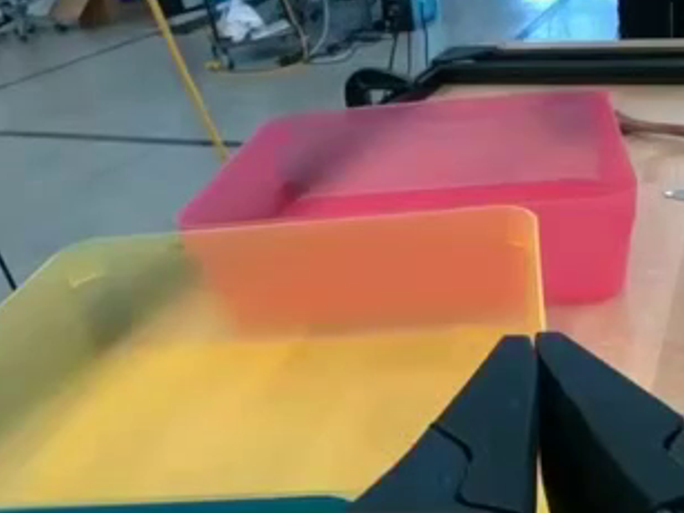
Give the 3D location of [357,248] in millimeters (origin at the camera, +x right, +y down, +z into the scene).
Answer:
(10, -4, 385)

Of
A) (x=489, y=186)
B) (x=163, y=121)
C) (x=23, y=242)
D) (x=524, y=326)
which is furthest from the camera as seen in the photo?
(x=163, y=121)

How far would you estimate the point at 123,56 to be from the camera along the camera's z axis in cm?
540.6

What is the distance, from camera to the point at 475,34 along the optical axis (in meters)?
3.855

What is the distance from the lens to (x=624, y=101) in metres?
0.657

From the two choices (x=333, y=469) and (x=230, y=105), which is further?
(x=230, y=105)

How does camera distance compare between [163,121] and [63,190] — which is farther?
[163,121]

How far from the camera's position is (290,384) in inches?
15.03

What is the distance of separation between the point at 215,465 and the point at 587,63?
0.585 meters

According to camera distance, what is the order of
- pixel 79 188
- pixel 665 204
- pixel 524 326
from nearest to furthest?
pixel 524 326 < pixel 665 204 < pixel 79 188

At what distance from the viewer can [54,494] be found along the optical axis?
34.6 cm

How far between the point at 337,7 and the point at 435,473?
5.107 m

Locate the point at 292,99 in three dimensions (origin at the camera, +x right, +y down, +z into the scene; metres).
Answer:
(-0.248, -0.848, 3.953)

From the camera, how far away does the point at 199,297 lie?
42.6 centimetres

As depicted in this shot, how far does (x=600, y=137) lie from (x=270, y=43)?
4.720m

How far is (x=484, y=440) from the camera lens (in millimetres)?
70

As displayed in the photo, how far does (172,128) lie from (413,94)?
317.5 centimetres

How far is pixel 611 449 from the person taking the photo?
0.066m

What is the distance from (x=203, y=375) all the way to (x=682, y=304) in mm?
261

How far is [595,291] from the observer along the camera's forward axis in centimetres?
37.9

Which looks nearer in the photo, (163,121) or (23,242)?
(23,242)

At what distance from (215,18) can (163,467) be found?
514.1cm

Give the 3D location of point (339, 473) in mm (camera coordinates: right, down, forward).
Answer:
(0, 93, 318)
